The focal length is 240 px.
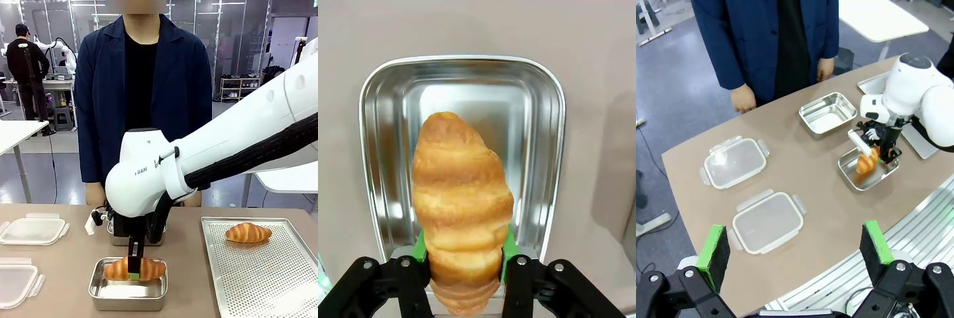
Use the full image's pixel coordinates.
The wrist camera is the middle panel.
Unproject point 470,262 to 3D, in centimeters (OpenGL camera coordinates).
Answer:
(-0.3, -4.7, -10.2)

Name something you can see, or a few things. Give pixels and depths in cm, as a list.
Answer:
- croissant (460, 199): 10.0 cm

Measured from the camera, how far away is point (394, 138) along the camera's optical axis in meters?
0.181

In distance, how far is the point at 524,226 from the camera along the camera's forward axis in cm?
20.3

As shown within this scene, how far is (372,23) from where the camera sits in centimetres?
17.3

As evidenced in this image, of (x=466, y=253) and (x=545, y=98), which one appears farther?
(x=545, y=98)

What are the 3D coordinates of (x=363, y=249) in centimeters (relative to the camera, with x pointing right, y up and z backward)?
(-13.1, -10.5, -24.2)

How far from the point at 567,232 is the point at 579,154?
8.0cm

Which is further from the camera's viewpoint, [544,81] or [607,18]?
[607,18]

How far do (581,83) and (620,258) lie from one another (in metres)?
0.203

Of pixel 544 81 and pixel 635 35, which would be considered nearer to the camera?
pixel 544 81

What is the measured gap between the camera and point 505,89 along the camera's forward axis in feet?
0.589

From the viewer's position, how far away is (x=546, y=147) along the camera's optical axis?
160 mm

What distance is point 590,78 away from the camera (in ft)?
0.585

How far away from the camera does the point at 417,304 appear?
2.89 inches

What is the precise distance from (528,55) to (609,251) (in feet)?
0.724

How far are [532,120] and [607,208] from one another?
0.402 ft

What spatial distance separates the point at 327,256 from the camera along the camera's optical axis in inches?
9.90
